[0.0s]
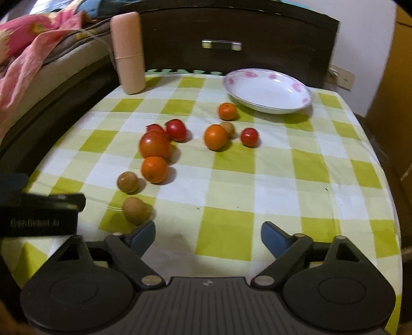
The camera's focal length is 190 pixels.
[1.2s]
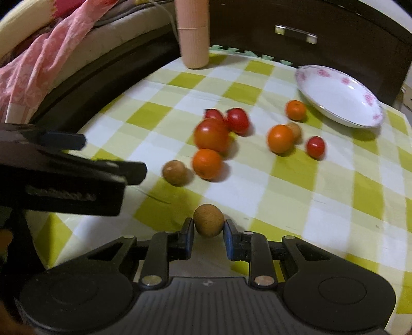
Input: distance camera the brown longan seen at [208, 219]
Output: About 13.8 centimetres from the camera.
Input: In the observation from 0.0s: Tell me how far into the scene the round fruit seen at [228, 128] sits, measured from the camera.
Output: I'd say 27.5 centimetres.
